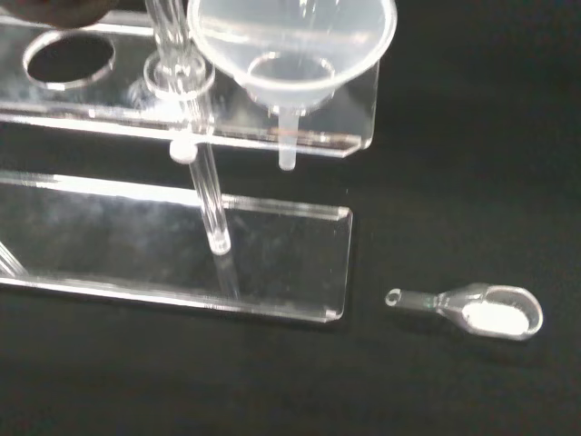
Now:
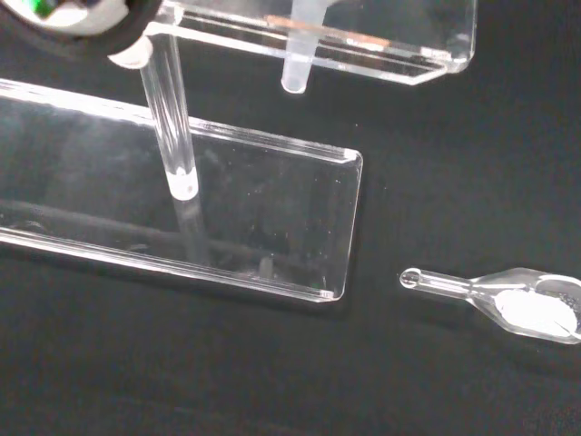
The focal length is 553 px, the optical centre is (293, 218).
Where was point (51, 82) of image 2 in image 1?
[121, 179]
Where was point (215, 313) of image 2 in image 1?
[248, 334]
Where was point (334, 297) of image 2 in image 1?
[336, 317]
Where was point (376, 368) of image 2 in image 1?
[372, 367]
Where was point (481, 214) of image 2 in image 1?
[447, 248]
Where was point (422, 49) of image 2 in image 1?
[347, 135]
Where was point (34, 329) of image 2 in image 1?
[118, 353]
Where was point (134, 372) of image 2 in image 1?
[192, 380]
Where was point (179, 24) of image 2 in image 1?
[212, 134]
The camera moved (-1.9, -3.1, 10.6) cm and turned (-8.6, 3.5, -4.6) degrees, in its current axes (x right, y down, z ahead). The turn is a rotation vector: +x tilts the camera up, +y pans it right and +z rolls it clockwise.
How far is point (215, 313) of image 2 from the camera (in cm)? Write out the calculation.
Match in image 1: (248, 334)
Lens distortion: small
Without the rotation = (248, 334) rotated by (8.6, -3.5, 4.6) degrees = (209, 245)
Shift in y = 245 - 313 = -68 px
Pixels from centre = 245 - 218 = 27 px
Depth = (focal length × move down - pixels from centre × move ahead) / shift = (553 × (-3.1) - 27 × 10.6) / (-68) = (-1714.3 - 286.2) / (-68) = -2000.5 / (-68) = 29.4 cm
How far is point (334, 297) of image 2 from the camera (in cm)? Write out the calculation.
Match in image 1: (336, 317)
Lens distortion: small
Without the rotation = (336, 317) rotated by (8.6, -3.5, 4.6) degrees = (297, 235)
Shift in y = 235 - 297 = -62 px
Pixels from centre = 235 - 218 = 17 px
Depth = (focal length × move down - pixels from centre × move ahead) / shift = (553 × (-3.1) - 17 × 10.6) / (-62) = (-1714.3 - 180.2) / (-62) = -1894.5 / (-62) = 30.6 cm
